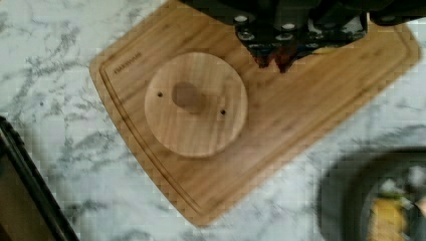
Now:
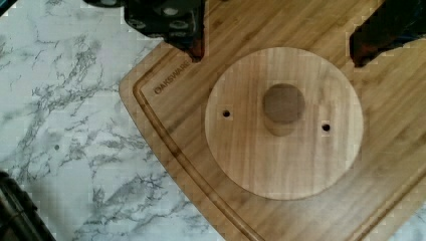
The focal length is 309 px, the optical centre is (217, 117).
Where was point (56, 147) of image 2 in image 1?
[41, 103]
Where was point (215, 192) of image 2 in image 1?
[148, 147]
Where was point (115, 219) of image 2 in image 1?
[78, 159]
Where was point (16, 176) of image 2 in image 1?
[10, 121]
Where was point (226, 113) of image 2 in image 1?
[160, 95]
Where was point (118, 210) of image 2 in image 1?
[81, 153]
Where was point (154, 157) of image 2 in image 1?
[110, 119]
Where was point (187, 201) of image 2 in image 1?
[129, 152]
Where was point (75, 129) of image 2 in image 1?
[56, 92]
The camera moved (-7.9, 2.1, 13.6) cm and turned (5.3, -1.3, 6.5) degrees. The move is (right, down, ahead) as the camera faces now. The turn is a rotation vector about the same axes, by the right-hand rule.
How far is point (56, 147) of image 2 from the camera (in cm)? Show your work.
Match in image 1: (41, 103)
Lens distortion: small
With the camera's turn undone = (41, 103) rotated by (-5.3, 1.3, -6.5) degrees = (51, 151)
Shift in x = 51 - 56 = -5 px, too small to triangulate
Depth ≈ 36.5 cm
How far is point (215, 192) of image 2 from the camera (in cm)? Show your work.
Match in image 1: (148, 147)
Lens distortion: small
With the camera's turn undone = (148, 147) rotated by (-5.3, 1.3, -6.5) degrees = (160, 183)
Shift in x = 160 - 215 = -55 px
Pixels from centre = 160 - 217 = -57 px
Depth = (focal length * move right - pixels from centre * move ahead) / shift = (309 * (-7.9) - (-57) * 13.6) / (-55) = (-2441.1 - (-775.2)) / (-55) = -1665.9 / (-55) = 30.3 cm
